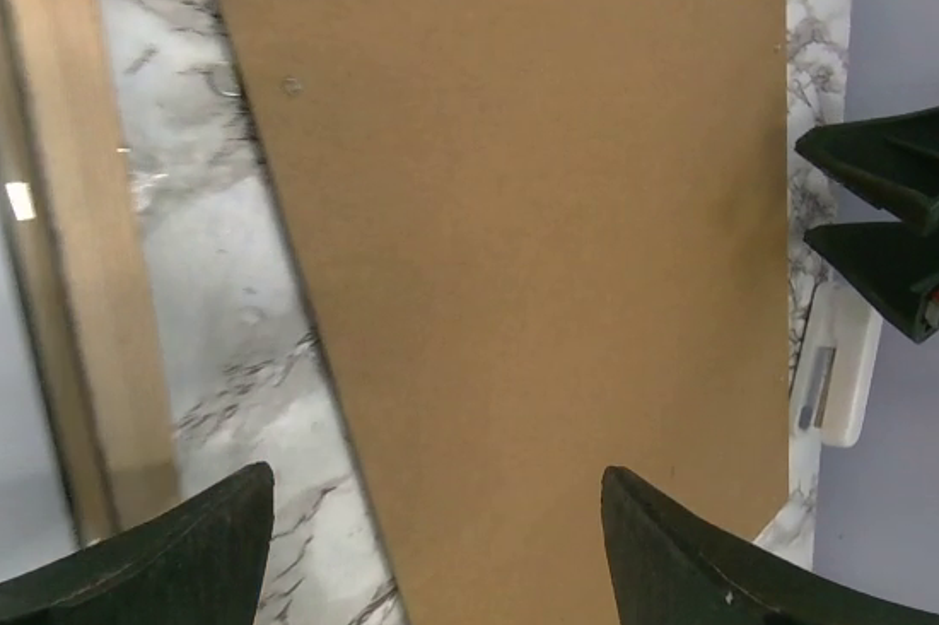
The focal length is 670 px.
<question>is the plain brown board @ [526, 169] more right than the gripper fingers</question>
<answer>yes</answer>
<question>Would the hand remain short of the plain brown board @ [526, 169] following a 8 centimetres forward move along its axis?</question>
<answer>yes</answer>
